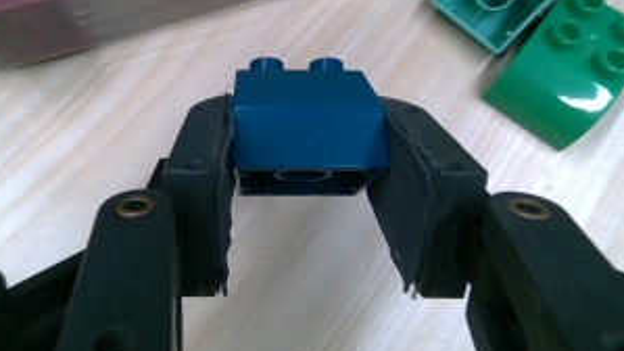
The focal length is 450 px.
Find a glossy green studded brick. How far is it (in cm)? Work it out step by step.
Pixel: (556, 90)
Endpoints: (526, 127), (618, 11)
Size in the image = √((618 − 526)² + (127 − 11)²) = 148 px
Real size ≈ 5.2 cm
Distance = focal length × real size / size in the image = 450 × 5.2 / 148 = 15.8 cm
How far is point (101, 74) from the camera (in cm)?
17.1
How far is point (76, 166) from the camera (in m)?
0.158
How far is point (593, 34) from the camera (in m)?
0.152
